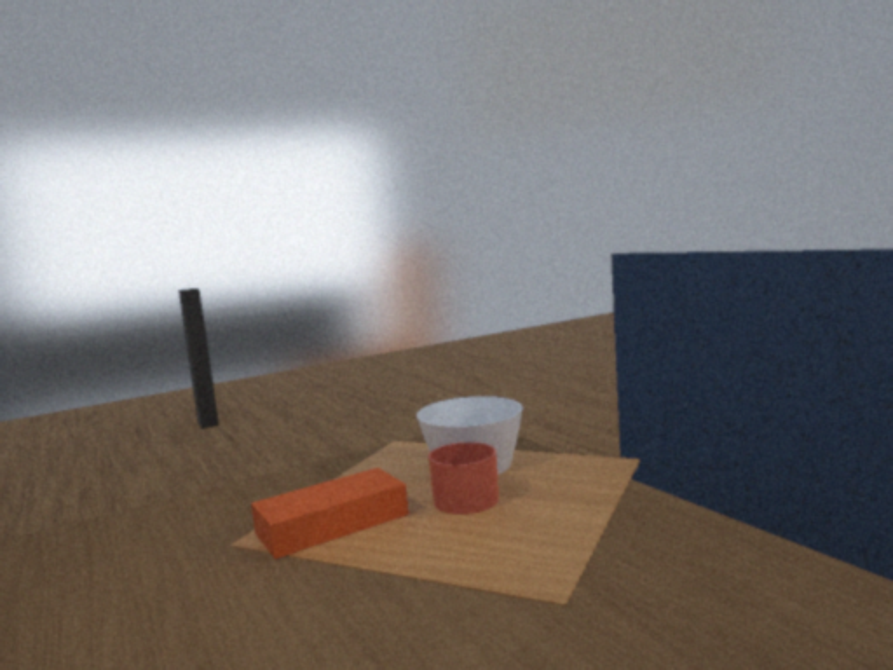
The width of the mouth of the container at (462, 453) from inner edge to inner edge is 7.5 centimetres.
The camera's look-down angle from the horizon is 9°.
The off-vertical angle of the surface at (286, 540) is 0°.
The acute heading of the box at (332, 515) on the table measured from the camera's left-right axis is 32°.
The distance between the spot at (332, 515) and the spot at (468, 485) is 15.1 centimetres.
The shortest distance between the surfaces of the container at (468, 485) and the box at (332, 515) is 3.2 centimetres.
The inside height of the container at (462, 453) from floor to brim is 5.3 centimetres.
